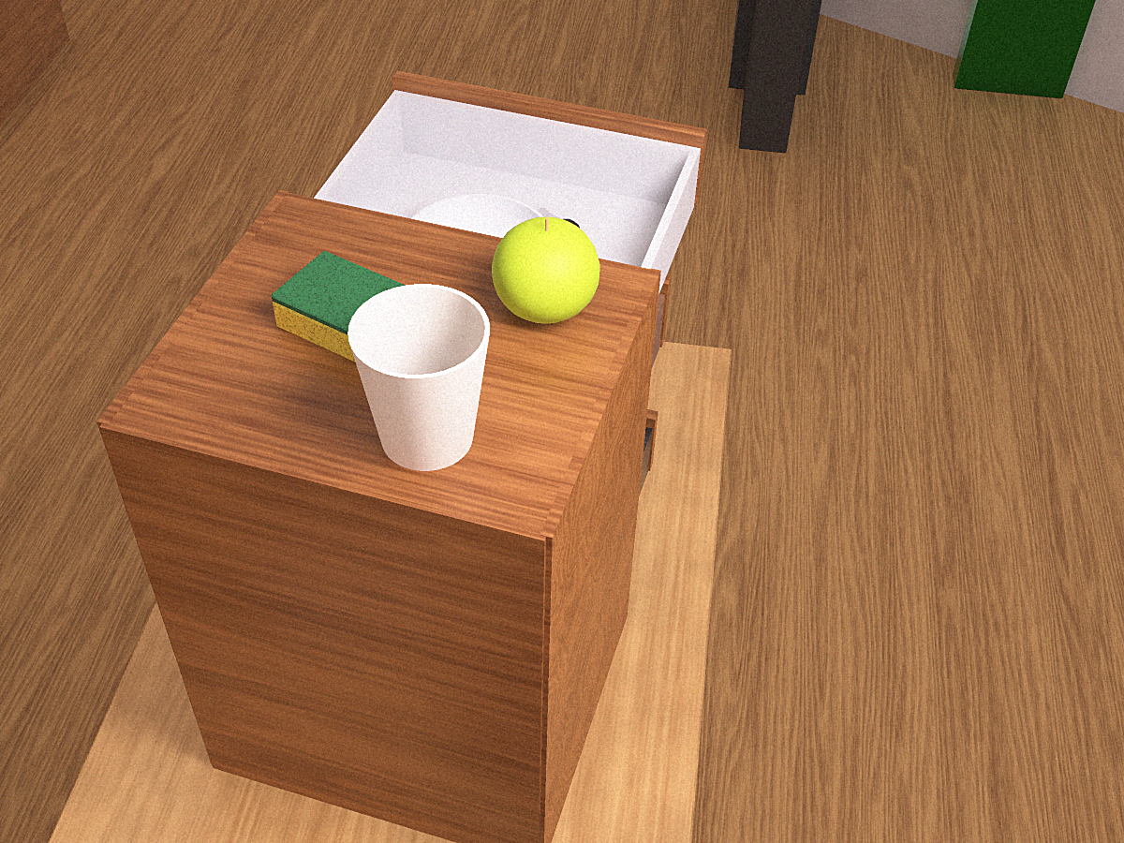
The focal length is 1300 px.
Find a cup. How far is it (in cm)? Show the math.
Position in the image: (421, 345)
Opposite edges: (404, 286), (459, 459)
Size in pixels = √((459 − 404)² + (459 − 286)²) = 182 px
Physical size ≈ 12.0 cm
Depth = focal length × physical size / size in pixels = 1300 × 12.0 / 182 = 85.7 cm
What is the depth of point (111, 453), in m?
0.909
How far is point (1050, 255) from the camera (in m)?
3.014
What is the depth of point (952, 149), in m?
3.308
